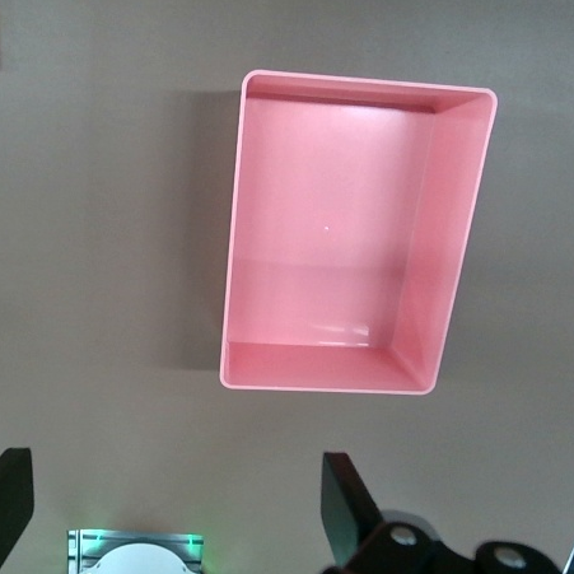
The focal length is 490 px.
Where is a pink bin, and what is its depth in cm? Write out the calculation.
Position in the image: (359, 171)
Opposite edges: (232, 228), (465, 247)
Apparent size = sqrt((465 - 232)^2 + (247 - 228)^2) = 234 px
Real size ≈ 25.0 cm
Distance from the camera = focal length * real size / apparent size = 490 * 25.0 / 234 = 52.4 cm
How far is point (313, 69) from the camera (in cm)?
53.3
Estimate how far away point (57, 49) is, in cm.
51.6
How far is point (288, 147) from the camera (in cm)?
55.6
